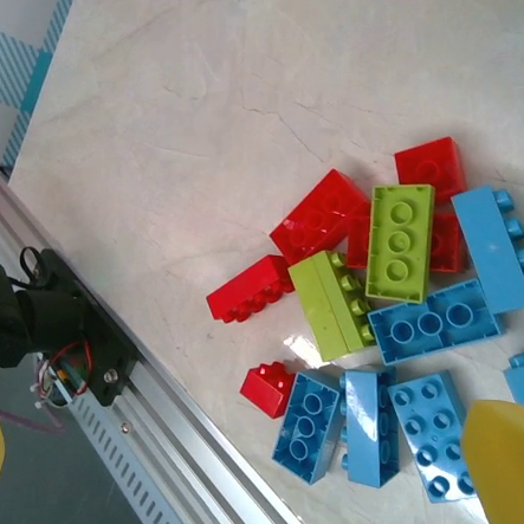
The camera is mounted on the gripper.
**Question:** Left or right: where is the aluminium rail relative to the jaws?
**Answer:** left

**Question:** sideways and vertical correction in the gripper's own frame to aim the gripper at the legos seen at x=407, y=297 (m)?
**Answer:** 0.101 m right, 0.064 m down

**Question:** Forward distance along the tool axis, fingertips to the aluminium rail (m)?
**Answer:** 0.227 m

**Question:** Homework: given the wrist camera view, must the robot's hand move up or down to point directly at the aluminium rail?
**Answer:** down

